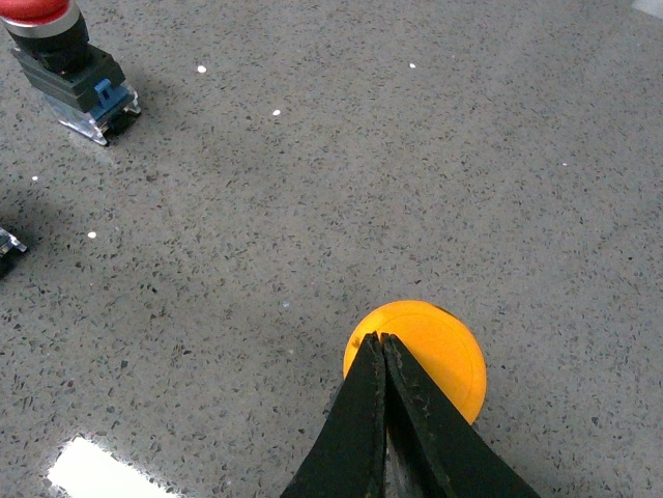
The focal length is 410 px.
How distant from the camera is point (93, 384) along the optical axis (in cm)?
16.9

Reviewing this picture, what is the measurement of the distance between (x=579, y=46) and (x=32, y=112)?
36.3 cm

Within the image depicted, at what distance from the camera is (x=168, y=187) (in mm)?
213

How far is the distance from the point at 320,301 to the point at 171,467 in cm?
9.0

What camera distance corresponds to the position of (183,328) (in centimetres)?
18.2

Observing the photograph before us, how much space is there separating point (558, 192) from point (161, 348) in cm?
22.7

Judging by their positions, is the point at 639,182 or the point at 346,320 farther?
the point at 639,182

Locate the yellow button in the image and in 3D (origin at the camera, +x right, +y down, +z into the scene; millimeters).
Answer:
(445, 351), at (30, 26, 109)

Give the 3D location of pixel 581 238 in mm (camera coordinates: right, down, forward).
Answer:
(137, -9, 225)

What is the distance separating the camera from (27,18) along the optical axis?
160 millimetres

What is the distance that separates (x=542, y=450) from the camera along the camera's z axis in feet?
0.57

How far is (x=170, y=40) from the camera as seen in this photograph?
10.25 inches

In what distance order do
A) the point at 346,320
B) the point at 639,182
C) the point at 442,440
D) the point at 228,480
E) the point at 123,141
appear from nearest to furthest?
the point at 442,440 → the point at 228,480 → the point at 346,320 → the point at 123,141 → the point at 639,182

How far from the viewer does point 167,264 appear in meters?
0.19

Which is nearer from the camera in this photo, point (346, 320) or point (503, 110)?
point (346, 320)

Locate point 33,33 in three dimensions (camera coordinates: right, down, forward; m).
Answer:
(-0.120, -0.089, 0.165)

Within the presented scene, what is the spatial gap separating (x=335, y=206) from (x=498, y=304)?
96mm

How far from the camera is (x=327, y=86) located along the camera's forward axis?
0.841 feet
